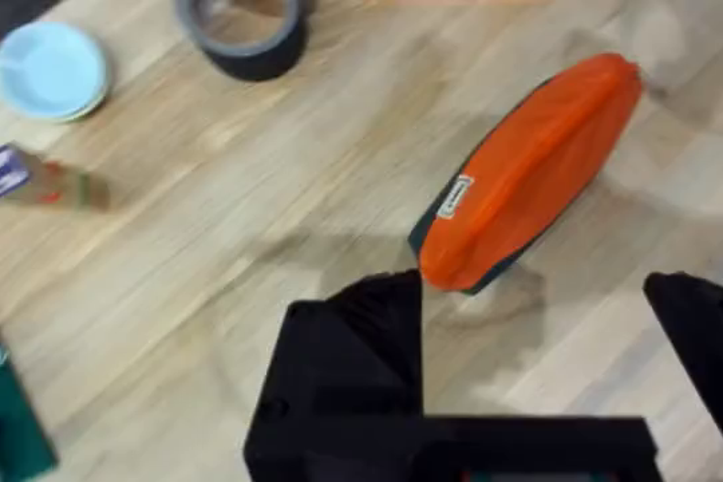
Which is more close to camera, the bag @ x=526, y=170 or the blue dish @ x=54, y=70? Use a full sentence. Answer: Checking the bag @ x=526, y=170 against the blue dish @ x=54, y=70, the one with less depth is the bag.
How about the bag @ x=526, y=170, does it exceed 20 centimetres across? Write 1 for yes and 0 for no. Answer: 0
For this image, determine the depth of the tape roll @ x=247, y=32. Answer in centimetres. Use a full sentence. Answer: From the viewpoint of this photo, the tape roll @ x=247, y=32 is 42 centimetres away.
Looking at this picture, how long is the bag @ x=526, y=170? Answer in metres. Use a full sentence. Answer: From one end to the other, the bag @ x=526, y=170 is roughly 0.22 metres.
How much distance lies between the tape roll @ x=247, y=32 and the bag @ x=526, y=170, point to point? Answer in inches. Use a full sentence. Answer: Measured point to point, the tape roll @ x=247, y=32 and the bag @ x=526, y=170 are 11 inches apart.
